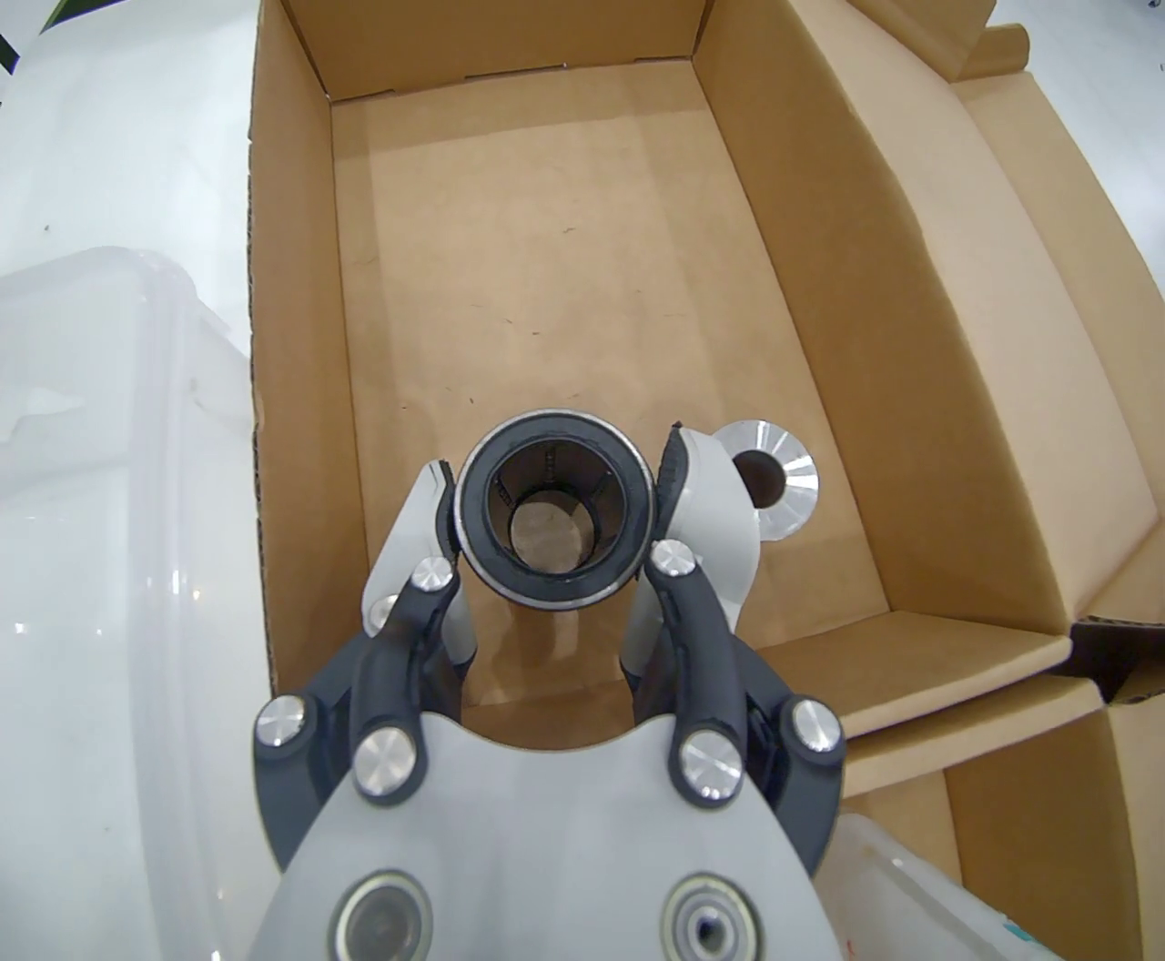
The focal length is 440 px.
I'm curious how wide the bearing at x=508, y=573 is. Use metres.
about 0.048 m
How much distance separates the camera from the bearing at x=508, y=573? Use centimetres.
about 10.3 cm
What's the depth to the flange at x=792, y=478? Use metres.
about 0.132 m
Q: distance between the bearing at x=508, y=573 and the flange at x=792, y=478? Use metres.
about 0.091 m
